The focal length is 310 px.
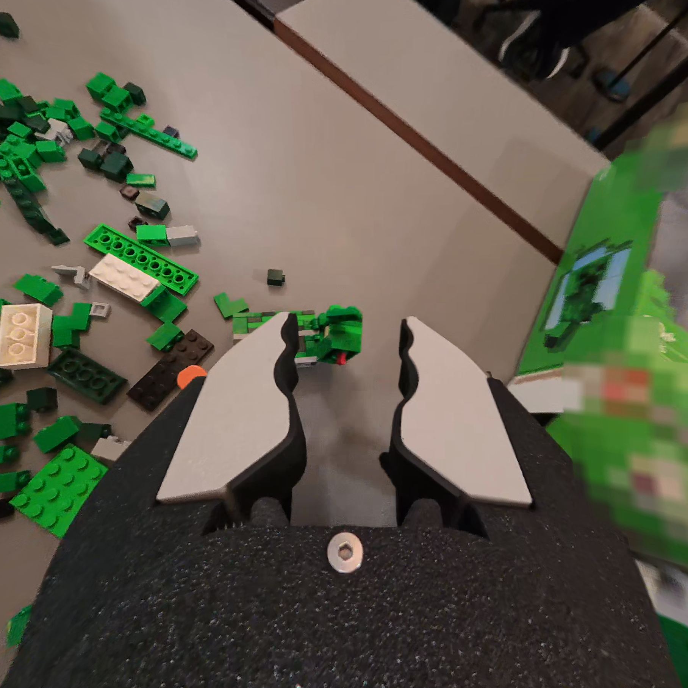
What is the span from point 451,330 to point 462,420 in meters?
0.162

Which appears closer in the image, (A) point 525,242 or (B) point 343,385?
(B) point 343,385

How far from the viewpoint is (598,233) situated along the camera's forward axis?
24.1 centimetres

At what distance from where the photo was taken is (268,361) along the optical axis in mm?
98

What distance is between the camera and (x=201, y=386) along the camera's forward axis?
0.290ft

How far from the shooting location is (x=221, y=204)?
0.214 meters

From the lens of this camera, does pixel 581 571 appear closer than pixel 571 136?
Yes

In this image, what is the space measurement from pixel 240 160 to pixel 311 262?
9.6cm

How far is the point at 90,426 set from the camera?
15.6cm

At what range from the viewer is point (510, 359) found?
0.233m

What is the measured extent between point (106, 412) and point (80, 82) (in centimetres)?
23.2

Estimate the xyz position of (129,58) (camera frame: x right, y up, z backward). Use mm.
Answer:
(-161, 214, -230)

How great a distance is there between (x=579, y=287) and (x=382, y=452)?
18.5cm

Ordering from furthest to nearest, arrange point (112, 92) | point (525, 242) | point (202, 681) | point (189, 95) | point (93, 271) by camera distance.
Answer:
point (525, 242) > point (189, 95) > point (112, 92) > point (93, 271) > point (202, 681)

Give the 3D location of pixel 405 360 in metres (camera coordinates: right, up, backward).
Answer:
(0.020, -0.006, -0.099)

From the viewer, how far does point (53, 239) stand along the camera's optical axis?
0.591ft

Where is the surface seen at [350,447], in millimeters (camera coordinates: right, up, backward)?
(4, -64, -189)

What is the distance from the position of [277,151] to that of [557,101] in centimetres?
214.4

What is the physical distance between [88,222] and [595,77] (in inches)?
104.15

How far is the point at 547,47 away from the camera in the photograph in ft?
4.799

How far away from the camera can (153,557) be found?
53mm

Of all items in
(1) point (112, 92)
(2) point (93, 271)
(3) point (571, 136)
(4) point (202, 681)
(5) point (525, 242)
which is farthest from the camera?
(3) point (571, 136)

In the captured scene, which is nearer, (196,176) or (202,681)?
(202,681)
